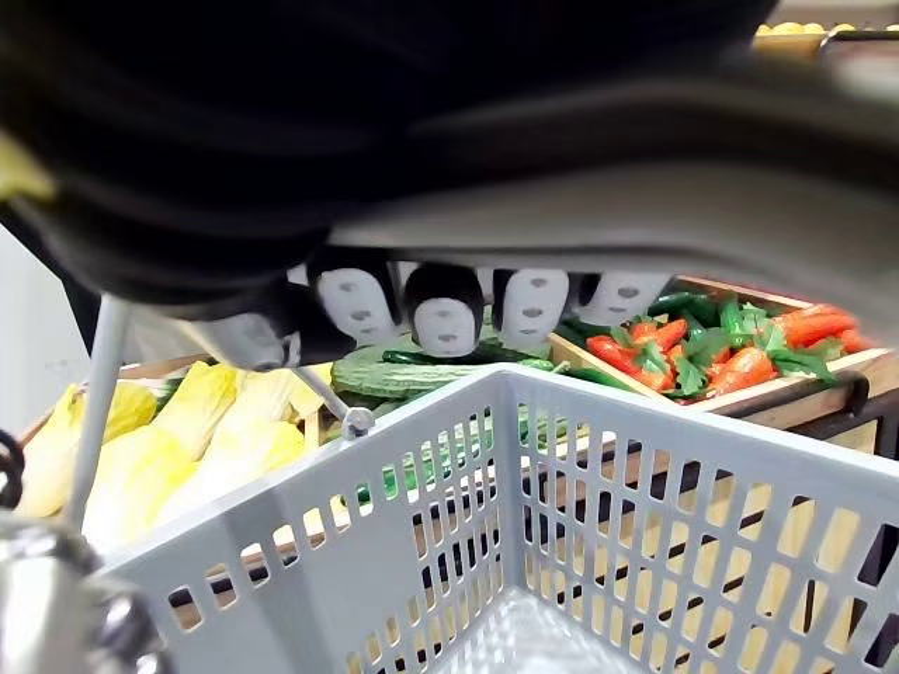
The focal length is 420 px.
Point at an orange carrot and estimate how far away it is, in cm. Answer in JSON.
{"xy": [750, 368], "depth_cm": 57.5}
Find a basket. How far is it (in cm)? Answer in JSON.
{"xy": [482, 567], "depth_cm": 30.8}
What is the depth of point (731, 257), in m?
0.056
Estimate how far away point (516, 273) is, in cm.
7.3
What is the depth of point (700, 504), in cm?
22.2
